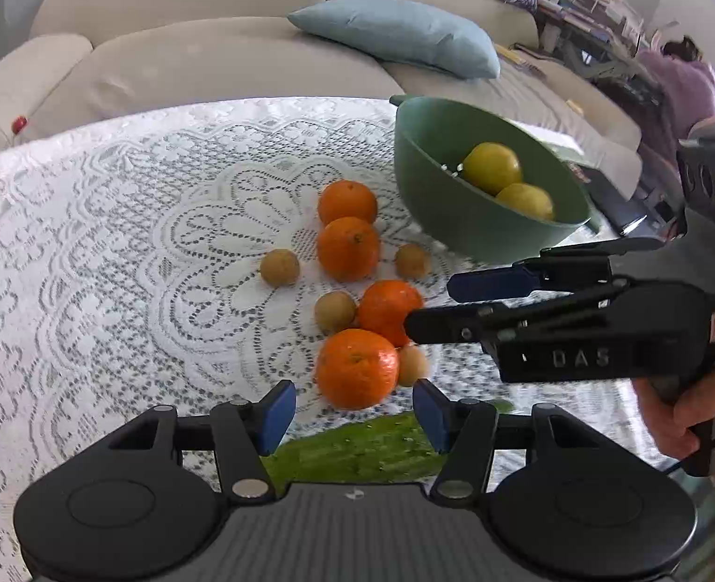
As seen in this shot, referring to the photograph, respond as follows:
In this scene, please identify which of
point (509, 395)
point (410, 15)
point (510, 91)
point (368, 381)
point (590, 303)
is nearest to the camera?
point (590, 303)

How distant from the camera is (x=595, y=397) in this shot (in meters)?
0.242

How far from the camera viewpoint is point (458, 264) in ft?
0.966

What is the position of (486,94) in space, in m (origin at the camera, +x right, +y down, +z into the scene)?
(0.278, -0.427, 0.635)

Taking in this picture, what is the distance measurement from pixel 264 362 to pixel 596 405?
27.2cm

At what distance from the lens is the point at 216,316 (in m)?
0.219

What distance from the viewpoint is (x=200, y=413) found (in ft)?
0.591

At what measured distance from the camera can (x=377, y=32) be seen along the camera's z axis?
1.852 ft

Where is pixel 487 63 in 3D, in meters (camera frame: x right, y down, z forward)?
(0.266, -0.470, 0.572)

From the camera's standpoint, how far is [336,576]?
0.039m

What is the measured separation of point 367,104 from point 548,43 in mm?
1465

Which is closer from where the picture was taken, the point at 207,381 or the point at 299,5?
the point at 207,381

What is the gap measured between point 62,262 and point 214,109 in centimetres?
27.2

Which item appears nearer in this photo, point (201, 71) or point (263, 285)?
point (263, 285)

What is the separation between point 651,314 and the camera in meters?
0.089

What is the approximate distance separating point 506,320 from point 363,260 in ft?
0.419

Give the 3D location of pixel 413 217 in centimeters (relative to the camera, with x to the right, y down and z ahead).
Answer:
(4.7, -6.2, 29.2)

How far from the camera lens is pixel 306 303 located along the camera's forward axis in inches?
9.44

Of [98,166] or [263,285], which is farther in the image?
[98,166]

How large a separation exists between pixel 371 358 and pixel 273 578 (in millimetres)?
148

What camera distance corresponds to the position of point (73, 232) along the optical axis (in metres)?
0.230

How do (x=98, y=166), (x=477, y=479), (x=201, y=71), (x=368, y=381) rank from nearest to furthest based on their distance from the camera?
(x=477, y=479) → (x=368, y=381) → (x=98, y=166) → (x=201, y=71)

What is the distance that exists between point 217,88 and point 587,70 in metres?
1.652
